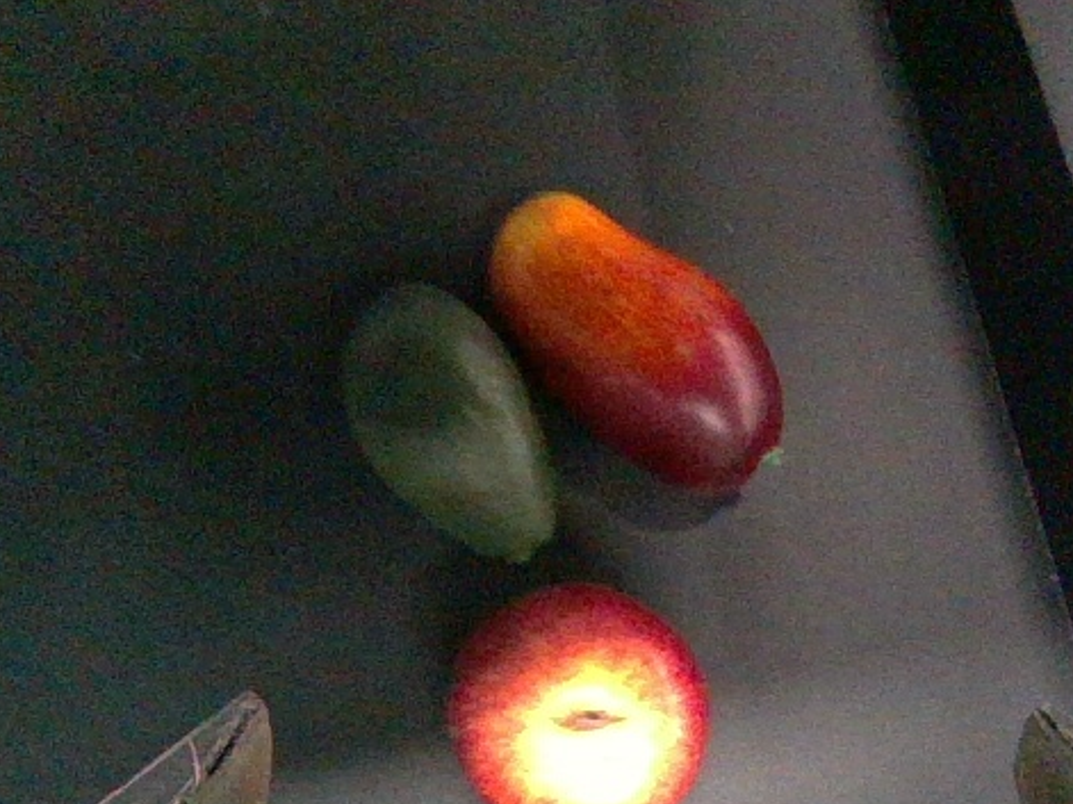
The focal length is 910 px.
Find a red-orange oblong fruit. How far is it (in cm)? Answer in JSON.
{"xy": [636, 340], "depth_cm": 30.0}
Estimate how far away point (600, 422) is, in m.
0.31
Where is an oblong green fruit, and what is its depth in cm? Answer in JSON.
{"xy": [447, 420], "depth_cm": 29.4}
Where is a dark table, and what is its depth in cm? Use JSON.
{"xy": [115, 315], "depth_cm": 33.6}
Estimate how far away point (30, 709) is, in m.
0.30
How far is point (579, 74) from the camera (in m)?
0.37
